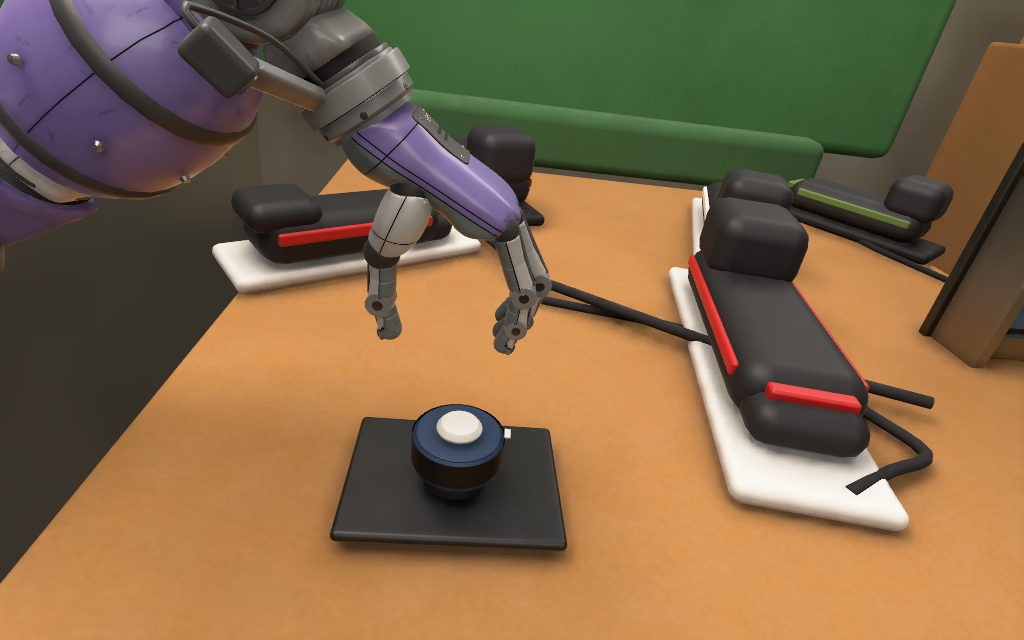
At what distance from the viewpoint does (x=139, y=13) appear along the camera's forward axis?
0.872 ft

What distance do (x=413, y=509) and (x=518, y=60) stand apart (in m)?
1.753

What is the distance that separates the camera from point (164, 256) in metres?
1.412

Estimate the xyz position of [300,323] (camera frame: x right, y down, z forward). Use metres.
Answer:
(-0.244, 0.004, 0.652)

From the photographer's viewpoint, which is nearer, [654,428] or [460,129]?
[654,428]

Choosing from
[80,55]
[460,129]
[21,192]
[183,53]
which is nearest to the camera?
[183,53]

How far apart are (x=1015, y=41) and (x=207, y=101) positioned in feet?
11.832

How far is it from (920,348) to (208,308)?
1.730 meters

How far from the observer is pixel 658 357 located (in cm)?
68.4

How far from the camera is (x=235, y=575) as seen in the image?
14.77 inches

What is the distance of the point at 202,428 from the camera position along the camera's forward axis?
1.601ft

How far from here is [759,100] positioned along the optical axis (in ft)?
6.426

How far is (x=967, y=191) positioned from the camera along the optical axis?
202.4 cm

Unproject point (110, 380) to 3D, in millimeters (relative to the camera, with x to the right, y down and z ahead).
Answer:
(-873, 132, 1230)

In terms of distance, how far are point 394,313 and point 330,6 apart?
17.6cm

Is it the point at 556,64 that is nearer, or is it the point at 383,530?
the point at 383,530

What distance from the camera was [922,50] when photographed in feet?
6.241

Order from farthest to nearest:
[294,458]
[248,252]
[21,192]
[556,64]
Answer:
[556,64], [248,252], [294,458], [21,192]

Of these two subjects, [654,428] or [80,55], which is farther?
[654,428]

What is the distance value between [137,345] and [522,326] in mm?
1306

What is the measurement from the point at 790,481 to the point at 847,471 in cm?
6.5

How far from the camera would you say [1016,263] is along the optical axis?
70.7 centimetres

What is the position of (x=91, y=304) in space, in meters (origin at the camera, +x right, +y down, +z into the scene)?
(-0.851, -0.031, 1.145)
